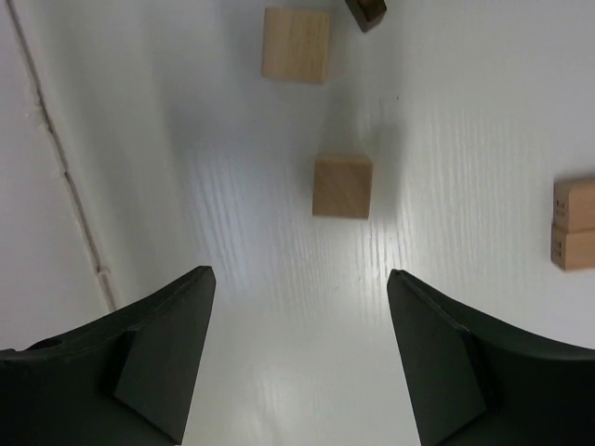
the tan cube @ (342,187) depth (from camera): 19 cm
real distance the tan cube @ (342,187) to point (288,359): 13 cm
point (4,200) camera depth: 23 cm
point (569,242) depth estimate: 20 cm
shallower of point (117,256) and point (253,63): Point (253,63)
